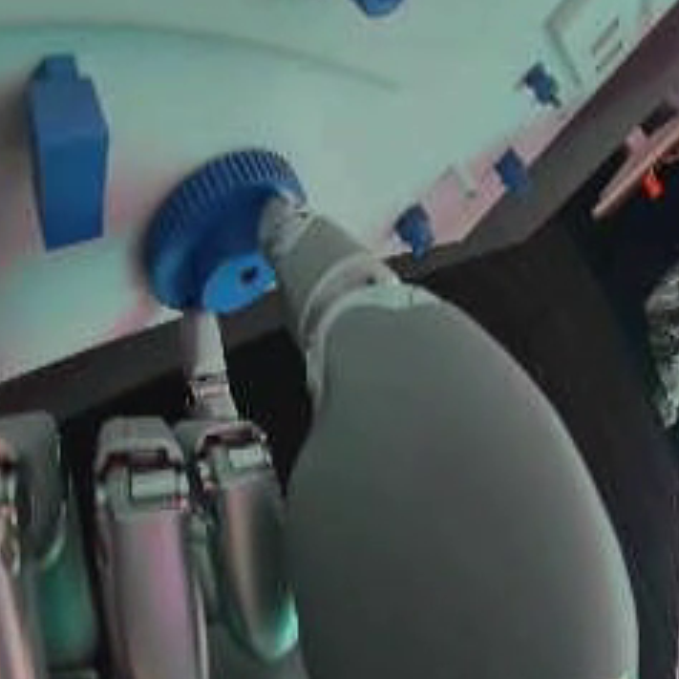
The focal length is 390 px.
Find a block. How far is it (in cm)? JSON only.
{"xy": [64, 144], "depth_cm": 4.9}
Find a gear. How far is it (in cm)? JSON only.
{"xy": [222, 230], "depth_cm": 11.7}
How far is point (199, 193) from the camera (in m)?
0.104
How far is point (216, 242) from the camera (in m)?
0.117
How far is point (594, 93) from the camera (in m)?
0.233
